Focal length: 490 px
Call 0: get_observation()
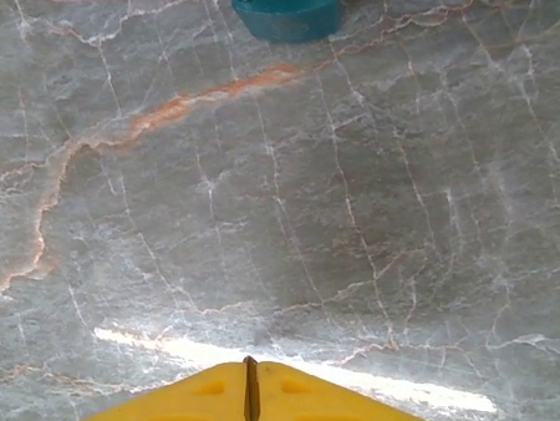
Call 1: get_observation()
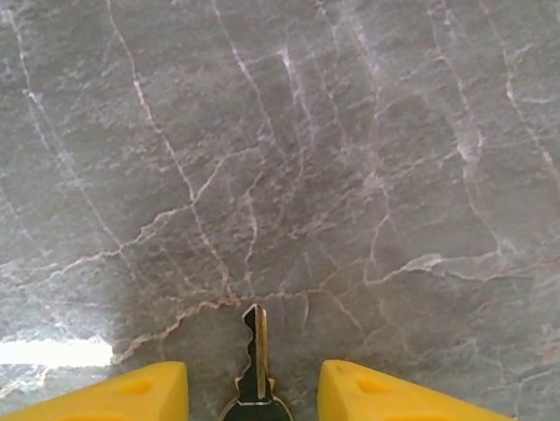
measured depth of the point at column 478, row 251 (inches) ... 3.6
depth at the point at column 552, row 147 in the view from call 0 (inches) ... 5.1
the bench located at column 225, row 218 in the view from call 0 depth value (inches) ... 5.7
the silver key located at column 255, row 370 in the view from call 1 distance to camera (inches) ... 3.7
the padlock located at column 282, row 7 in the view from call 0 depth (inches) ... 4.3
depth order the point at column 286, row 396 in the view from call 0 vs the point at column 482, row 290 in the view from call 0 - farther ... point at column 482, row 290 in the view from call 0
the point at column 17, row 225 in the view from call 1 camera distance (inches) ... 3.5
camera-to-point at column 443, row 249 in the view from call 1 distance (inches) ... 3.6
